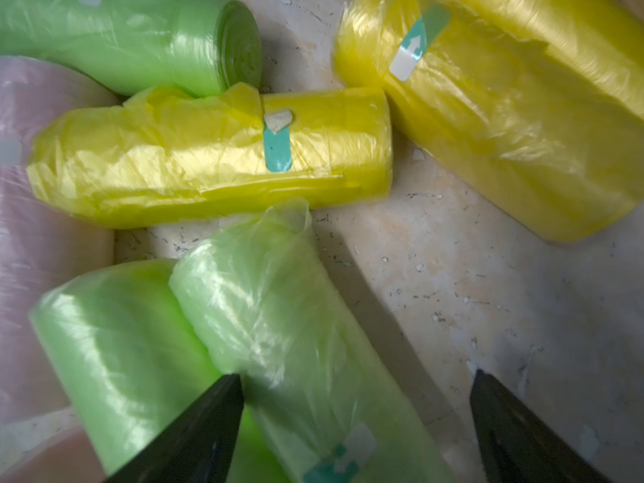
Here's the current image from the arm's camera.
From the camera's viewpoint, on which side of the teal-and-white sticker seen at column 434, row 19 is the green roll seen at column 126, row 351 not located: right or left?
Answer: Right.
Would the green roll seen at column 126, row 351 survive a crop that discards the left half of the image?
Answer: No.
Moving a pointer rightward across the image, is the teal sticker seen at column 276, row 141 reached after the yellow roll seen at column 158, row 159?
Answer: Yes.
When the teal-and-white sticker seen at column 434, row 19 is spotted before the teal sticker seen at column 276, row 141 during a straight side-to-side glance across the photo, toward which side, left or right, is the glance moving?
Answer: Left.
If the gripper shifted slightly right, as seen from its camera, would its distance to the yellow roll seen at column 158, row 159 become smaller or larger?
Answer: Larger.
